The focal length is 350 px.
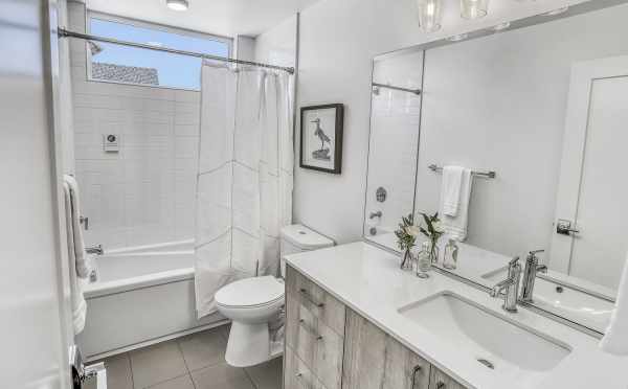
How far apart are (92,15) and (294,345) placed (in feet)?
9.96

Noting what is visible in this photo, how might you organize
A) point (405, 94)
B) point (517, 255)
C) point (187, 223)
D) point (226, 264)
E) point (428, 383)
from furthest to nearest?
point (187, 223), point (226, 264), point (405, 94), point (517, 255), point (428, 383)

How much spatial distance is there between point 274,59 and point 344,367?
2.54m

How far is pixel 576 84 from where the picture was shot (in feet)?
3.93

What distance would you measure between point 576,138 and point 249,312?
1.82 meters

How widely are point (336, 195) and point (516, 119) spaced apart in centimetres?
127

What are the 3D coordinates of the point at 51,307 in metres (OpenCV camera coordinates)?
(-0.38, 0.17, 0.52)

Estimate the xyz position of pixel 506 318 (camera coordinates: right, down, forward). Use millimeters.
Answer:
(689, 445, 1266)

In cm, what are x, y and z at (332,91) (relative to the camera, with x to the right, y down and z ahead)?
(13, -70, 241)

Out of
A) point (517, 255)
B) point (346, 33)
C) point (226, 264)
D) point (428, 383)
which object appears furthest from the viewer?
point (226, 264)

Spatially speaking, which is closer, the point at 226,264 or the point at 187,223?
the point at 226,264

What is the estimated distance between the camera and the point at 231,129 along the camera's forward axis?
2.54 m

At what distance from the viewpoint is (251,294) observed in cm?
226

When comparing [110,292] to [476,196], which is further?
[110,292]

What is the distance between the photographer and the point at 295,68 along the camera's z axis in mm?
2762

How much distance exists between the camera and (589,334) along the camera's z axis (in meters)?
1.14

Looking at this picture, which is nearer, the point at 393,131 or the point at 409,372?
the point at 409,372

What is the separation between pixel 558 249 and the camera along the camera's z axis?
1.28 m

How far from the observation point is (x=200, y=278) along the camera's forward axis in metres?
2.57

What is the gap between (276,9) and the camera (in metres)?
2.62

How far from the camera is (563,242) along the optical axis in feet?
4.16

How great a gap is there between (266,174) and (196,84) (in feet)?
4.48

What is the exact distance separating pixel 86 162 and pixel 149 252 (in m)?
0.94
